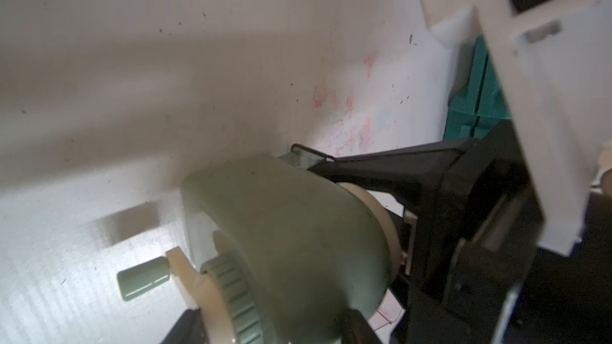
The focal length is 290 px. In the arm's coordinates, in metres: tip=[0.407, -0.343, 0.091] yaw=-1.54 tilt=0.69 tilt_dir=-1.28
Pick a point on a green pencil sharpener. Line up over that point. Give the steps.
Green pencil sharpener: pixel (284, 263)
Spot straight below the gripper: (272, 325)
Error right in the image: about 0.004 m
Error up in the image: about 0.021 m
Image right, in the arm's axes = (cos(yaw), sin(yaw)) = (cos(-1.54), sin(-1.54)) = (0.031, -1.000)
Image up, in the arm's axes = (-sin(yaw), cos(yaw)) = (1.000, 0.031)
Move = error right * image right + error up * image up = 0.004 * (0.031, -1.000) + 0.021 * (1.000, 0.031) = (0.021, -0.003) m
Target = tip + move = (0.407, -0.343) + (0.021, -0.003) = (0.428, -0.346) m
Length of the move = sqrt(0.021^2 + (-0.003)^2) = 0.021 m
Lined up already (within 0.02 m)? 0.021 >= 0.02, so no
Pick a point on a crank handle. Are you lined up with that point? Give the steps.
Crank handle: pixel (141, 276)
Spot straight below the gripper: (272, 325)
Error right in the image: about -0.027 m
Error up in the image: about 0.001 m
Image right, in the arm's axes = (cos(yaw), sin(yaw)) = (cos(-1.54), sin(-1.54)) = (0.031, -1.000)
Image up, in the arm's axes = (-sin(yaw), cos(yaw)) = (1.000, 0.031)
Move = error right * image right + error up * image up = -0.027 * (0.031, -1.000) + 0.001 * (1.000, 0.031) = (0.000, 0.027) m
Target = tip + move = (0.407, -0.343) + (0.000, 0.027) = (0.407, -0.316) m
Length of the move = sqrt(0.000^2 + 0.027^2) = 0.027 m
Lined up (within 0.02 m)? 0.027 >= 0.02, so no
